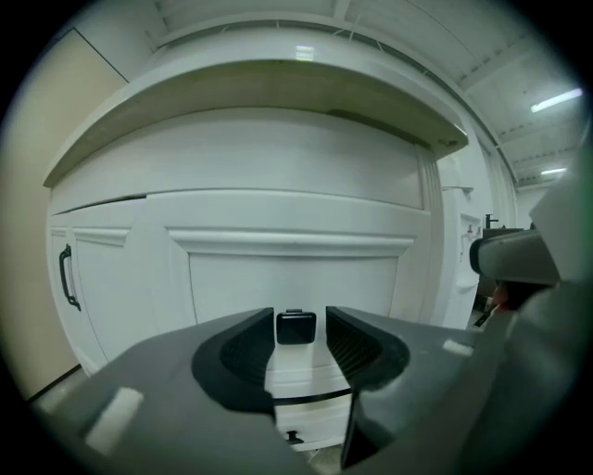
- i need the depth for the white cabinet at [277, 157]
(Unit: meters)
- 0.116m
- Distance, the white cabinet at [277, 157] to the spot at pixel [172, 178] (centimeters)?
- 10.6cm
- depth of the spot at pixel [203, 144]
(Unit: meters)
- 0.107m
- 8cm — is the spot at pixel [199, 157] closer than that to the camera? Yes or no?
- no
